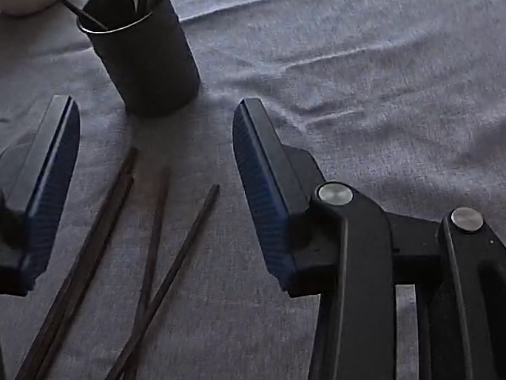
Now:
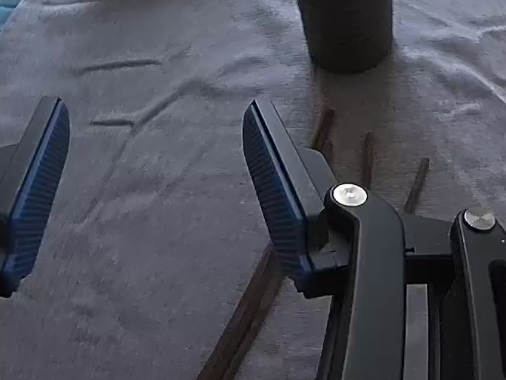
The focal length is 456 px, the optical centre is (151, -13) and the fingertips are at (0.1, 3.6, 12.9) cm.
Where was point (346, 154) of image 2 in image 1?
[145, 185]
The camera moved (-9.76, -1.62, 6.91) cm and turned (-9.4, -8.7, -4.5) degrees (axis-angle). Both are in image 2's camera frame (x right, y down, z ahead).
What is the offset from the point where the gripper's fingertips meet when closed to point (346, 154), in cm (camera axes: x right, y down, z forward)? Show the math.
Match in image 1: (145, 185)
Lens distortion: too large to triangulate
Estimated depth ≈ 28.1 cm
Right of the camera ≈ 13.6 cm
Down from the camera ≈ 11.6 cm
Offset = (right, down, depth) - fingertips = (13.6, 11.6, 28.1) - (0.1, 3.6, 12.9) = (13.5, 8.0, 15.2) cm
Between the fingers? no
